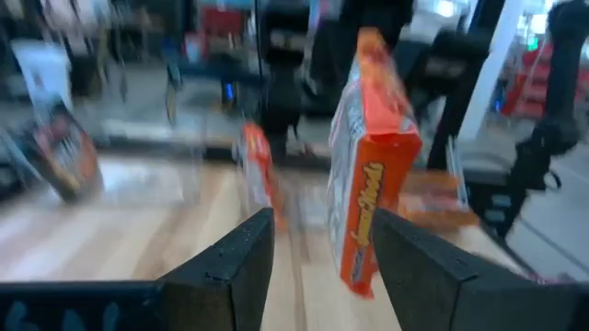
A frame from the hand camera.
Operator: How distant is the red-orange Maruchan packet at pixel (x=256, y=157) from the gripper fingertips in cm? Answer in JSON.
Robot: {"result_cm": 28.6}
